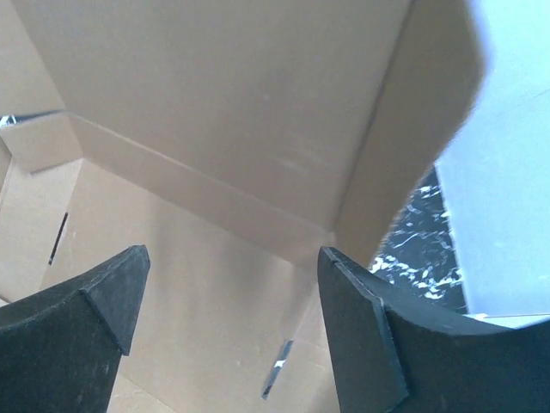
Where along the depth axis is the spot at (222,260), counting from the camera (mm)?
Roughly 331 millimetres
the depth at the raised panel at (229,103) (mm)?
Roughly 209 millimetres
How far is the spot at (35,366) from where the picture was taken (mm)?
Roughly 67 millimetres
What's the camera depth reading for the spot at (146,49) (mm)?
Roughly 212 millimetres
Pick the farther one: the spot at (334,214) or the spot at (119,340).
The spot at (334,214)
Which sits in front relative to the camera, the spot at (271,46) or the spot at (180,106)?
The spot at (271,46)
